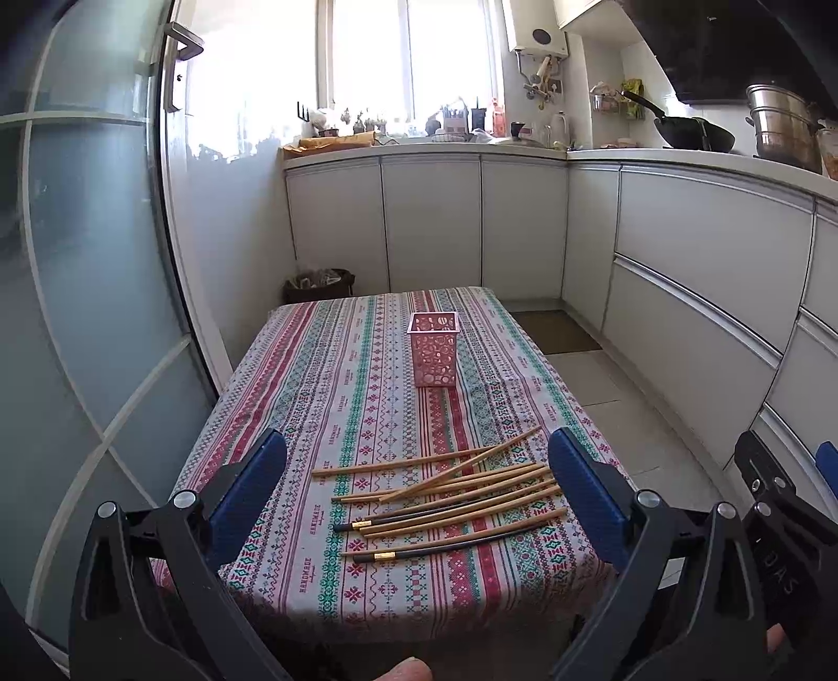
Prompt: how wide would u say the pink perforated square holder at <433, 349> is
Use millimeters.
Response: 66

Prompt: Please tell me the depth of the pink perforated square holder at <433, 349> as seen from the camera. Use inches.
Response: 18.9

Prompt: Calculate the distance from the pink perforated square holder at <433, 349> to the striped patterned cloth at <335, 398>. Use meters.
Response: 0.179

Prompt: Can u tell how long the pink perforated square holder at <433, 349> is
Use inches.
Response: 4.8

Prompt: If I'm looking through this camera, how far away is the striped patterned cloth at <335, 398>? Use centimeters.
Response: 50.8

